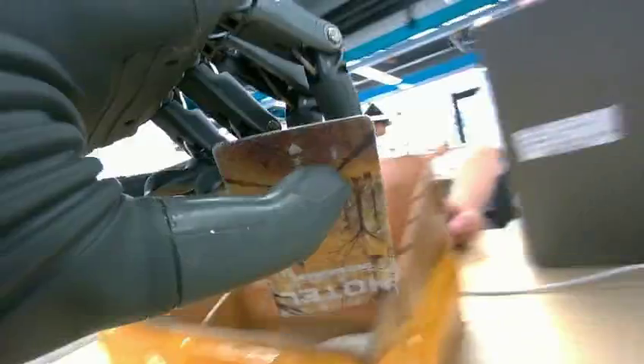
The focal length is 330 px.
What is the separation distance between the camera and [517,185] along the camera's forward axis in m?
0.277

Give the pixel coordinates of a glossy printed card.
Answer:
(335, 220)
